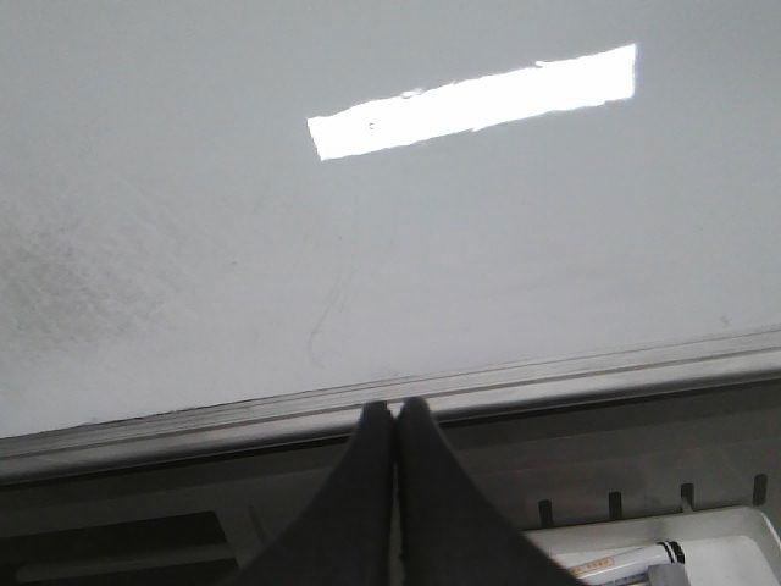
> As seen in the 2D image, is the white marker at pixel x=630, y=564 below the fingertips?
yes
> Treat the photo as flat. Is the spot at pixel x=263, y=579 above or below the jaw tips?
below
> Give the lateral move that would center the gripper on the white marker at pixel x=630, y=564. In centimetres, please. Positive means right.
+13.4
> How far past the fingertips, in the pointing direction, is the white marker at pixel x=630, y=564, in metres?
0.160
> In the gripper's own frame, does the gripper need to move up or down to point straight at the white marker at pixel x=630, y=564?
down
